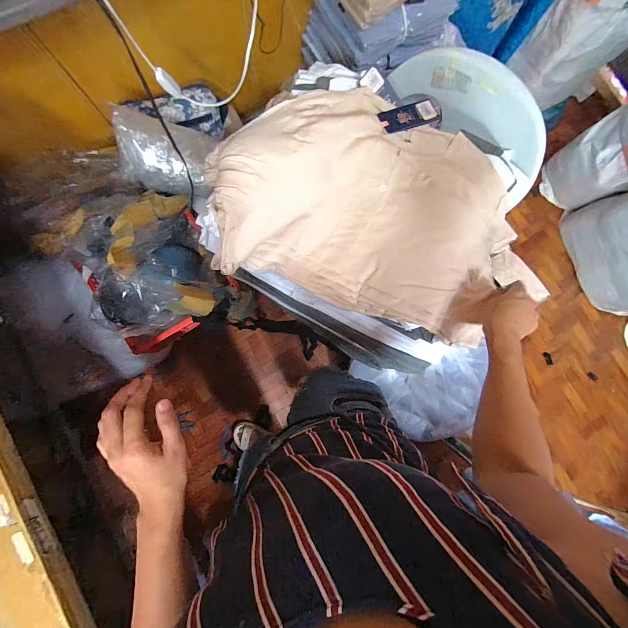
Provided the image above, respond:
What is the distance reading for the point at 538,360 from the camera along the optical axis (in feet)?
4.193

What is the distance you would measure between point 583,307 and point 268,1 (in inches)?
60.12

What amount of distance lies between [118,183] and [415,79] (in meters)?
0.771

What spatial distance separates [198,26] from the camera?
73.5 cm

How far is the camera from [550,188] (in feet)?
4.378

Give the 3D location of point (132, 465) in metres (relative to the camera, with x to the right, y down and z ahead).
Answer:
(-0.168, 0.140, 0.287)

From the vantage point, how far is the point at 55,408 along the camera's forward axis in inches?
39.46

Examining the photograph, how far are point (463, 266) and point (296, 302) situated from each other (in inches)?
13.85

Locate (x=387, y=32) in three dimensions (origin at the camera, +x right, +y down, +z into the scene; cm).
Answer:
(16.4, -62.5, 68.7)

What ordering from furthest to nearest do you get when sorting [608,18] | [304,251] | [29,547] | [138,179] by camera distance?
[608,18] > [138,179] > [304,251] > [29,547]

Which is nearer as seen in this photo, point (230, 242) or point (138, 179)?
point (230, 242)

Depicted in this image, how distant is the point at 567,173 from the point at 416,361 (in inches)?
48.15

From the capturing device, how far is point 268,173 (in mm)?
486

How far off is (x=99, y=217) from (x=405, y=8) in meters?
0.787

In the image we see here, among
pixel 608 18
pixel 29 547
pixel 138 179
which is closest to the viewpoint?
pixel 29 547

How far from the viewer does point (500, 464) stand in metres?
0.340

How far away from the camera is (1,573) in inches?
14.17

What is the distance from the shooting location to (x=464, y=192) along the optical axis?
1.772 feet

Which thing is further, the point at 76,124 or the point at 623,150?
the point at 623,150

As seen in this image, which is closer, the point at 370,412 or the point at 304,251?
the point at 370,412

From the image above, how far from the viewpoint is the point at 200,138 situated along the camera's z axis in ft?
2.447

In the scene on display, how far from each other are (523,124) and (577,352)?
3.682 ft

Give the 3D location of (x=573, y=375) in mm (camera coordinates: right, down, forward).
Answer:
(1071, 252, 1275)
